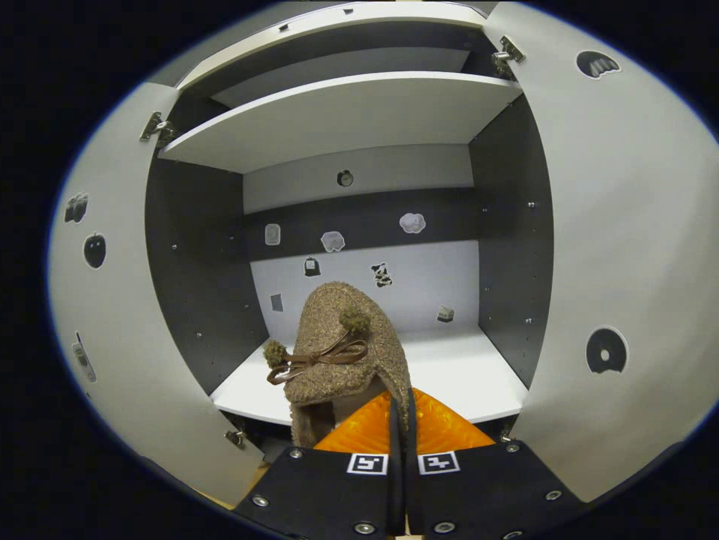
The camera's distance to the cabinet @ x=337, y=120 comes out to 315 millimeters.
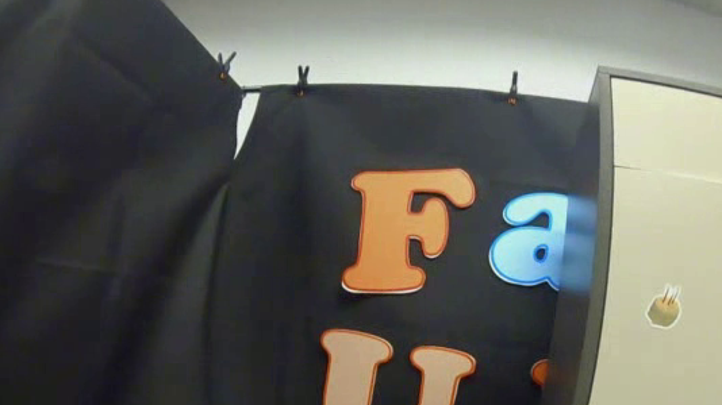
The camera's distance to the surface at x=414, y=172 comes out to 968 millimeters.
